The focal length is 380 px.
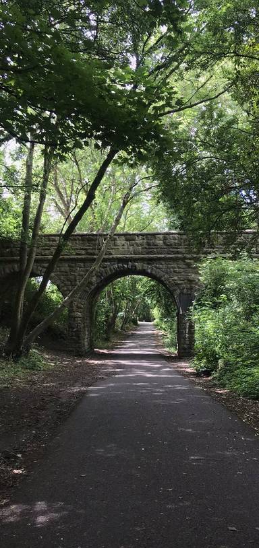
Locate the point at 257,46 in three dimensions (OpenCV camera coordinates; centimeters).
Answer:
(198, -351, 585)

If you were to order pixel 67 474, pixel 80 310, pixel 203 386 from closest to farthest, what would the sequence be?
1. pixel 67 474
2. pixel 203 386
3. pixel 80 310

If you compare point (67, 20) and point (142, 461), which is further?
point (67, 20)

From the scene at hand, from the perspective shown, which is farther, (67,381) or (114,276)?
(114,276)

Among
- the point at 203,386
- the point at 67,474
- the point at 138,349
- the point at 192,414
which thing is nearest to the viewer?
the point at 67,474

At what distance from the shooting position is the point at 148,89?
4.84 m

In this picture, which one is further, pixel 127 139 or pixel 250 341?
pixel 250 341

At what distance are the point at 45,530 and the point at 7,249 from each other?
14.7 m

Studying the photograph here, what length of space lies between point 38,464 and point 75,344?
12.0 metres

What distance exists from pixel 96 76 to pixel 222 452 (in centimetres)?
471

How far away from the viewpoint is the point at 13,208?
1276 centimetres

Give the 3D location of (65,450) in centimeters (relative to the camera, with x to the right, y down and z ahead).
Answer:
(-75, 208, 446)

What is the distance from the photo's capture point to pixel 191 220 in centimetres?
764

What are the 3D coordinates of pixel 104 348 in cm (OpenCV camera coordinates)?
(-146, 429, 2186)

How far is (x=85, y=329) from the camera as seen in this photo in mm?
16656

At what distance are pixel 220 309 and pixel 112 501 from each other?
8.94m

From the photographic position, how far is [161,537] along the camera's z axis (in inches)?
105

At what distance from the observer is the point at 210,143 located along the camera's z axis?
7.46m

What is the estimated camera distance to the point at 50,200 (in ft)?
74.5

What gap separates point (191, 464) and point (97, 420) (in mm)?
2084

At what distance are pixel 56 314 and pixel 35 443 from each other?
7.65m

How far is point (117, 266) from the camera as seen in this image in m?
16.3

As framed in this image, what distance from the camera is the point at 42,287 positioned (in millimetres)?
11008
